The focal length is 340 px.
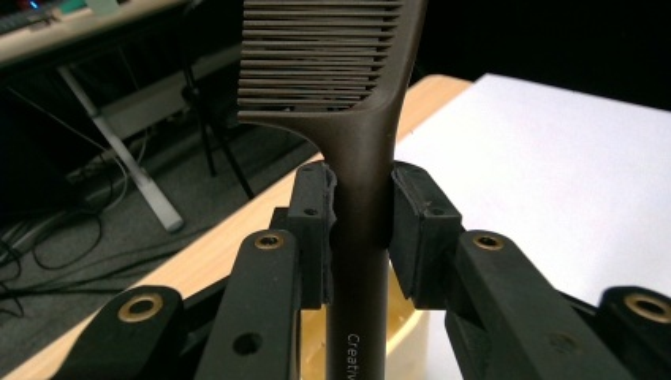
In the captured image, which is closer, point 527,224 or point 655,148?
point 527,224

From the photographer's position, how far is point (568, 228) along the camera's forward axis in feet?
1.03

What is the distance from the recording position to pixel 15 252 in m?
1.37

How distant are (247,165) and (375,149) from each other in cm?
149.6

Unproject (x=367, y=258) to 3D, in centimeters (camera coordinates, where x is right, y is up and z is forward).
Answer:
(0.9, -2.0, 10.0)

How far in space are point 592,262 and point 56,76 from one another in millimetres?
1651

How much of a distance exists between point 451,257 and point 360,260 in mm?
29

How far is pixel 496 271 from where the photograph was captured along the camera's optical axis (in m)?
0.06

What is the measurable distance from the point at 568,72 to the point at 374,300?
1246mm

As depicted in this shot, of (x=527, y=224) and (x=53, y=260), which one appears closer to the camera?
(x=527, y=224)

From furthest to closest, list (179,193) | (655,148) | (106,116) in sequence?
(179,193), (106,116), (655,148)

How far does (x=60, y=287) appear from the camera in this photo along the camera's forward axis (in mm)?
1217

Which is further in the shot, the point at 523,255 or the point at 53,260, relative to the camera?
the point at 53,260

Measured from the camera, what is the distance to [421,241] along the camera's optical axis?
8.0cm

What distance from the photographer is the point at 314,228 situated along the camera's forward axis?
3.07 inches

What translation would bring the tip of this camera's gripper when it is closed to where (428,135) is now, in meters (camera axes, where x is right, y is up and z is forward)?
(0.110, 0.073, 0.335)

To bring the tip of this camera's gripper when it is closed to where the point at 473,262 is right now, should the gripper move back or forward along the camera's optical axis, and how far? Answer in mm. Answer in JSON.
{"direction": "back", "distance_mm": 44}

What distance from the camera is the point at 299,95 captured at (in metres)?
0.10

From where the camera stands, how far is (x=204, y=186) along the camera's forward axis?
4.929 ft

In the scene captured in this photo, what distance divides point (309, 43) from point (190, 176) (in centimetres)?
161.3

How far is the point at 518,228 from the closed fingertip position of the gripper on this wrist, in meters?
0.27

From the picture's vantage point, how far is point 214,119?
1.06 meters

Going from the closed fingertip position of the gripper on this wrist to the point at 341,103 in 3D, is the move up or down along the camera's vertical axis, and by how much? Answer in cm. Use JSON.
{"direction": "up", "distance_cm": 2.7}

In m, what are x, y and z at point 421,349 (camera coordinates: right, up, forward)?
(0.048, -0.089, 0.191)

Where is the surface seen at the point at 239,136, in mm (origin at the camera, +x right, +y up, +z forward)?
(-478, 266, 1713)

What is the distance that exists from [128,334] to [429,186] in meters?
0.07

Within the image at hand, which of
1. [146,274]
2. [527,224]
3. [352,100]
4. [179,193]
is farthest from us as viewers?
[179,193]
